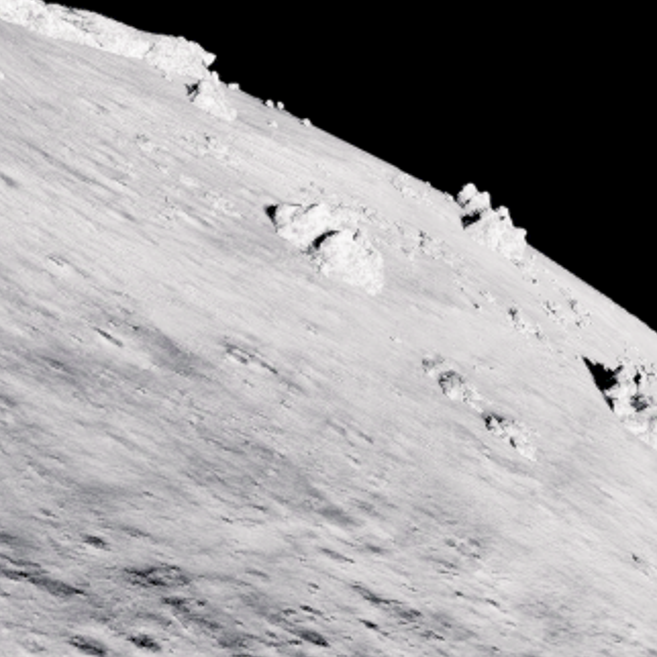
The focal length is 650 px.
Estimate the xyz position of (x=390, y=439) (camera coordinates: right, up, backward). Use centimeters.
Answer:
(237, -392, -2389)

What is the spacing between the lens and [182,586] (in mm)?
13064

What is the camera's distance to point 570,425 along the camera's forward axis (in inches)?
1449

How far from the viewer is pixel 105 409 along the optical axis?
16626mm

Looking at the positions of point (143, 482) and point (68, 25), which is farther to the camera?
point (68, 25)

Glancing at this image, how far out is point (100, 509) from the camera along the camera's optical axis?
13769 millimetres

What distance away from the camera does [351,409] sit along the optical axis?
2417cm

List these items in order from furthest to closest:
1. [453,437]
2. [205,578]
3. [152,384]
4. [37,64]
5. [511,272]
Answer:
[511,272] > [37,64] > [453,437] > [152,384] > [205,578]

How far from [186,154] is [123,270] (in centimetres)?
1784

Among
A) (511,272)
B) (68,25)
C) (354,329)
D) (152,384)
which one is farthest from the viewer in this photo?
(511,272)

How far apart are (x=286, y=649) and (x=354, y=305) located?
2159 cm

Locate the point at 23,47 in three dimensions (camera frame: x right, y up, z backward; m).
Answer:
(-17.43, 16.41, -38.84)

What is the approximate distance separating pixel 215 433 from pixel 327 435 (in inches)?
178

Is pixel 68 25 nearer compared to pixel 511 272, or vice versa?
pixel 68 25

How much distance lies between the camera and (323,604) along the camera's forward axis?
48.4ft

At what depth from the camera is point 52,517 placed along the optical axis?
42.2ft

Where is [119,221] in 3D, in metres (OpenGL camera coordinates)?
(-8.15, 4.39, -26.89)

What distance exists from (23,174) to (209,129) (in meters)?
22.1

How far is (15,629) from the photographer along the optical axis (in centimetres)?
1041

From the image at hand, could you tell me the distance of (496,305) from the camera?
47383 millimetres

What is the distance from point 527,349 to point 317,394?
24.4m

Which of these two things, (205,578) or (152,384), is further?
(152,384)

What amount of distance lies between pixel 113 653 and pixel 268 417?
10028mm
